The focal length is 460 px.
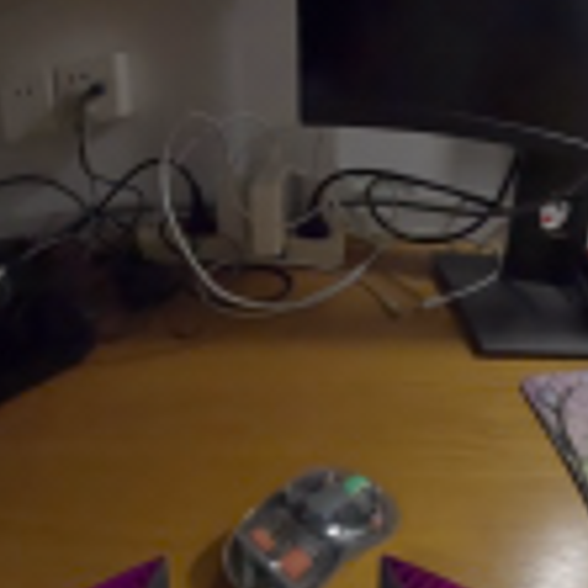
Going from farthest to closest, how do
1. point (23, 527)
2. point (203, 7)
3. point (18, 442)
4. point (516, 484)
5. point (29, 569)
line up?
point (203, 7) > point (18, 442) > point (516, 484) > point (23, 527) > point (29, 569)

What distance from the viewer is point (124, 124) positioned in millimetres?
541

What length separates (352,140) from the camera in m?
0.570

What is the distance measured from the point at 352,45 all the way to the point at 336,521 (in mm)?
296

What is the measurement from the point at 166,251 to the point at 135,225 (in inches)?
2.67

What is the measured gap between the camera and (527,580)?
0.199 m

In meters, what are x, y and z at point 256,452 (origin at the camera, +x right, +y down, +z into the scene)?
(-0.024, 0.101, 0.286)

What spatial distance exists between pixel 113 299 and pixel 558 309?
0.463 m

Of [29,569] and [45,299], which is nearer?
[29,569]

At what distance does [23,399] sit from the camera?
0.325 m

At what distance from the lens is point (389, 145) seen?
57.4cm

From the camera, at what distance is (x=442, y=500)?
252 millimetres

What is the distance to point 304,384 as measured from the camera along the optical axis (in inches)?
13.64

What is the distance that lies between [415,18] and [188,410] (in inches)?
12.85

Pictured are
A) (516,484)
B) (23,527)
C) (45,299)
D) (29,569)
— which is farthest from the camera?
(45,299)

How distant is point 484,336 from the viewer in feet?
1.269

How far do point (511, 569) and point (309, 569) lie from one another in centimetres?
12.1

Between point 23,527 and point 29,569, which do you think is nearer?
point 29,569

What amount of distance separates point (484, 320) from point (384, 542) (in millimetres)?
251

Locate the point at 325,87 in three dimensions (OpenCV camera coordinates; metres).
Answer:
(0.022, -0.145, 0.298)

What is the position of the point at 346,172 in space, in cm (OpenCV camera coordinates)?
(5.4, -12.8, 46.7)

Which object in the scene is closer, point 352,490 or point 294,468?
point 352,490

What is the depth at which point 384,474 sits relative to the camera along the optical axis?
0.890 ft
